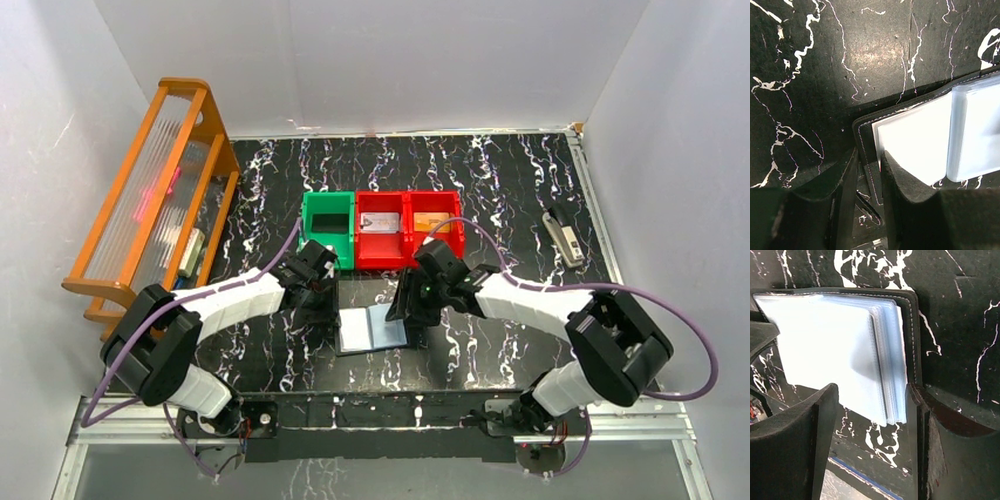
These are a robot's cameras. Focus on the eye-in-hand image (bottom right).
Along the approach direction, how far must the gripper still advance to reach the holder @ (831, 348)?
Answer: 1.4 inches ahead.
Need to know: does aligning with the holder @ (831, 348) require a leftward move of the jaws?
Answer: Yep
